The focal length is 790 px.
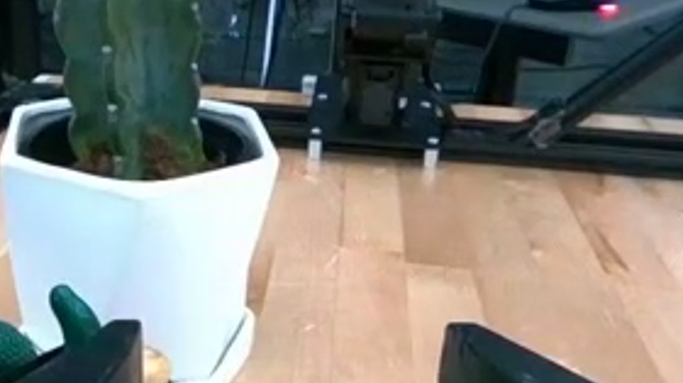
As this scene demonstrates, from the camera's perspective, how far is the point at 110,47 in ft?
1.09

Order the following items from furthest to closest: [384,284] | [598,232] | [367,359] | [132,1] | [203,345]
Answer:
[598,232], [384,284], [367,359], [203,345], [132,1]

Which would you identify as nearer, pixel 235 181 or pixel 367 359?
pixel 235 181

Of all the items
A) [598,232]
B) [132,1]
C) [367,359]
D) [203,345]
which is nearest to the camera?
[132,1]

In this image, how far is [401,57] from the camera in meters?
0.73

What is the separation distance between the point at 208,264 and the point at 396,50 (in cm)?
42.8

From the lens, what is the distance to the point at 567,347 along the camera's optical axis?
50.0cm

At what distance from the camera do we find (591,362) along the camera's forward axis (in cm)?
48.9

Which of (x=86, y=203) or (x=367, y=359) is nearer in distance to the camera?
(x=86, y=203)

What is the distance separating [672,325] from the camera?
53.7cm

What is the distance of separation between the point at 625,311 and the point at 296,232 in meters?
0.23

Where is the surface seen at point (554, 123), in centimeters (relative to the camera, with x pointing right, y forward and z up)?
(18.9, 75.4, 6.1)

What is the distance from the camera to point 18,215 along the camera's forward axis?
0.34 metres

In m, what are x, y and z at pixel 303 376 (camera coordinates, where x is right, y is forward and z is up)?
(-0.022, 0.445, -0.105)

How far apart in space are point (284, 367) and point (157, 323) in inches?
4.87

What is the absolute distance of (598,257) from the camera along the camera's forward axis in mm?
612

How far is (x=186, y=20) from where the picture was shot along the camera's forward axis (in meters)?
0.33

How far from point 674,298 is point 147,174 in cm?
38.4

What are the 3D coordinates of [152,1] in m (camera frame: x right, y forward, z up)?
(-0.077, 0.315, 0.077)

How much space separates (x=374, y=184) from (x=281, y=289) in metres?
0.20

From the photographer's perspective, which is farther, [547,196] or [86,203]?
[547,196]

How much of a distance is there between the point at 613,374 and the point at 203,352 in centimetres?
25.2

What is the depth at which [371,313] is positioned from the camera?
514 mm
